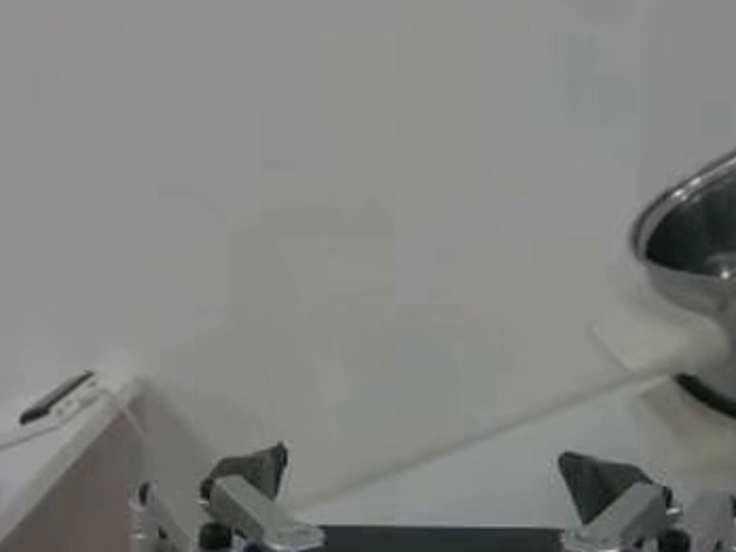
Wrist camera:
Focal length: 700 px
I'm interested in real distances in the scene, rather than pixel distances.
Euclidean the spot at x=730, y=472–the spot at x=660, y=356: 3 inches
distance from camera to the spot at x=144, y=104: 26 inches
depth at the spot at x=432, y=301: 27 inches
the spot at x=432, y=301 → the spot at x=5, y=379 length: 18 inches
